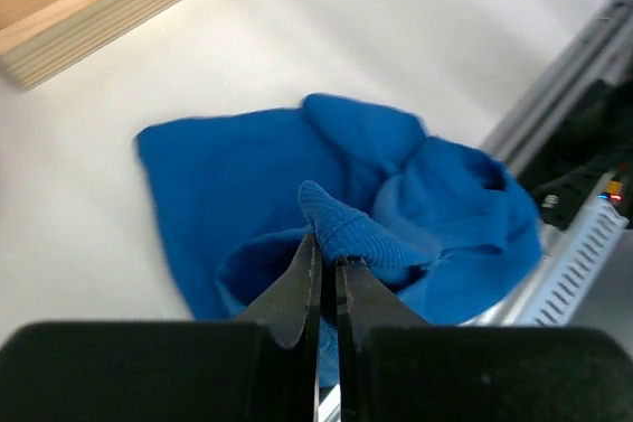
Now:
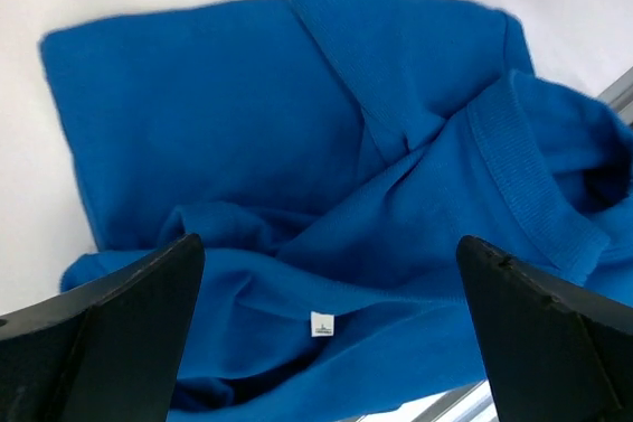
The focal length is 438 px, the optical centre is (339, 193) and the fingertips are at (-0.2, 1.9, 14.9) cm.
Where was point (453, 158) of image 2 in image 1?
[418, 178]
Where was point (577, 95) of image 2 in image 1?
[467, 148]
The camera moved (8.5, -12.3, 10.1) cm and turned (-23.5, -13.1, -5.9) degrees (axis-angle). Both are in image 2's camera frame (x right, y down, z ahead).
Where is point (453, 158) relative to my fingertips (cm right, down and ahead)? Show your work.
Match in image 1: (418, 178)
Lens distortion: small
With the camera's turn undone = (418, 178) rotated by (23.5, 13.1, 5.9) degrees = (556, -9)
Shift in y = -9 − 158 = -167 px
Pixels from centre = -9 − 193 = -202 px
Depth = (focal length × move down − pixels from centre × move ahead) ÷ shift = (438 × (-12.3) − (-202) × 10.1) ÷ (-167) = (-5387.4 − (-2040.2)) ÷ (-167) = -3347.2 ÷ (-167) = 20.0 cm
Right of the camera = (x − centre x) × depth ÷ focal length = (453 − 339) × 20.0 ÷ 438 = 5.2 cm
Down from the camera = (y − centre y) × depth ÷ focal length = (158 − 193) × 20.0 ÷ 438 = -1.6 cm
Offset = (right, down, depth) − fingertips = (5.2, -1.6, 20.0) − (-0.2, 1.9, 14.9) = (5.4, -3.5, 5.1) cm
Is that point where the fingertips would close? no
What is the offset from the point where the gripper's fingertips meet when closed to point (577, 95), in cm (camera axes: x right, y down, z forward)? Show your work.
Match in image 1: (467, 148)
Lens distortion: small
With the camera's turn undone = (467, 148) rotated by (23.5, 13.1, 5.9) degrees = (632, -47)
Shift in y = -47 − 95 = -142 px
Pixels from centre = -47 − 193 = -240 px
Depth = (focal length × move down − pixels from centre × move ahead) ÷ shift = (438 × (-12.3) − (-240) × 10.1) ÷ (-142) = (-5387.4 − (-2424)) ÷ (-142) = -2963.4 ÷ (-142) = 20.9 cm
Right of the camera = (x − centre x) × depth ÷ focal length = (577 − 339) × 20.9 ÷ 438 = 11.4 cm
Down from the camera = (y − centre y) × depth ÷ focal length = (95 − 193) × 20.9 ÷ 438 = -4.7 cm
Offset = (right, down, depth) − fingertips = (11.4, -4.7, 20.9) − (-0.2, 1.9, 14.9) = (11.6, -6.6, 6.0) cm
Is that point where the fingertips would close? no
